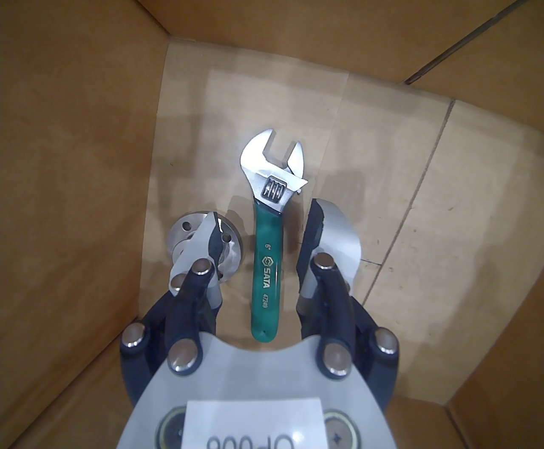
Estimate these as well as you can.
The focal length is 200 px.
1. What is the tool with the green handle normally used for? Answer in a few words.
Turning nuts and bolts
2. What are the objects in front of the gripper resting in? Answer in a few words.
A cardboard box
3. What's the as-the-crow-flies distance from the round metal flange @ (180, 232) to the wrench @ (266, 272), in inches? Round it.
3
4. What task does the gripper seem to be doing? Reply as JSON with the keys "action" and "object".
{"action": "reaching to pick up", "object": "adjustable wrench"}
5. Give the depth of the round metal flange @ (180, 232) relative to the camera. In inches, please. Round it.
6
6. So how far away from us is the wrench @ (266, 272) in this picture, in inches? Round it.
5
